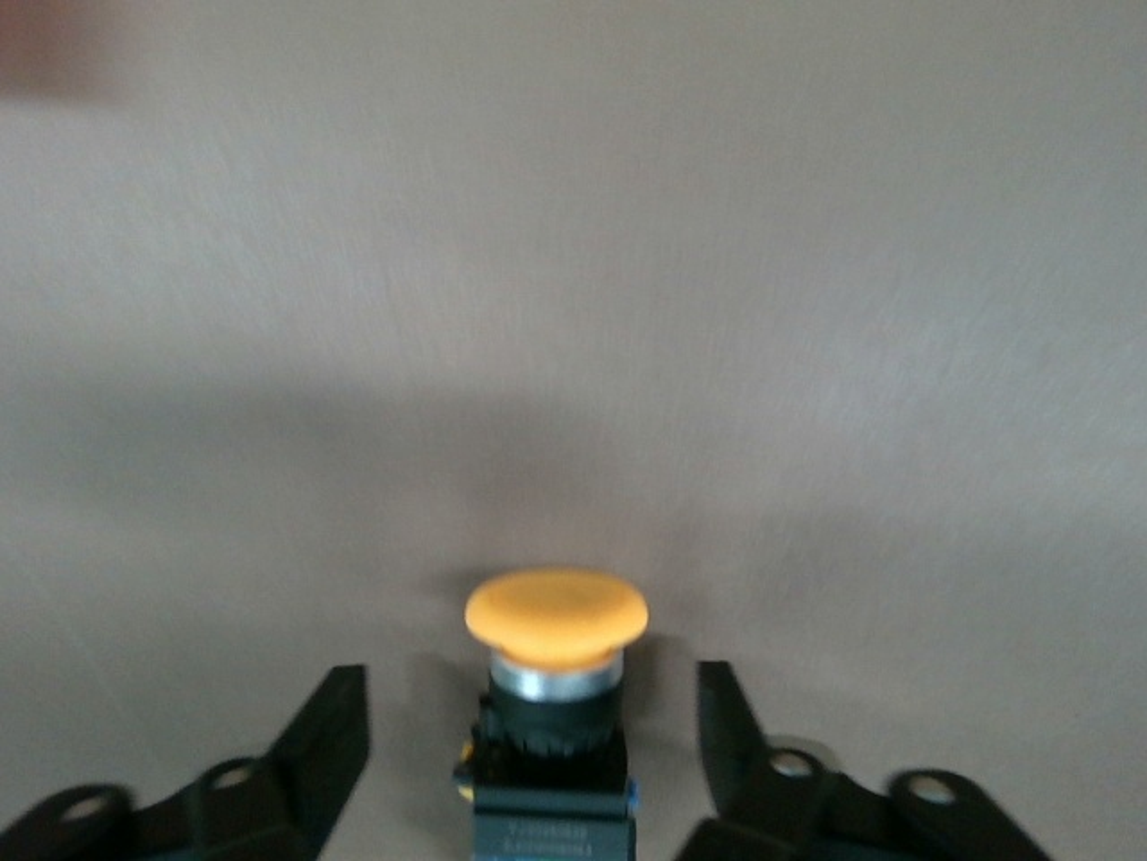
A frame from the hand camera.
Distance of the button from the lens? 0.144 metres
How wide is the button, so I know how far to open the claw? 0.039 metres
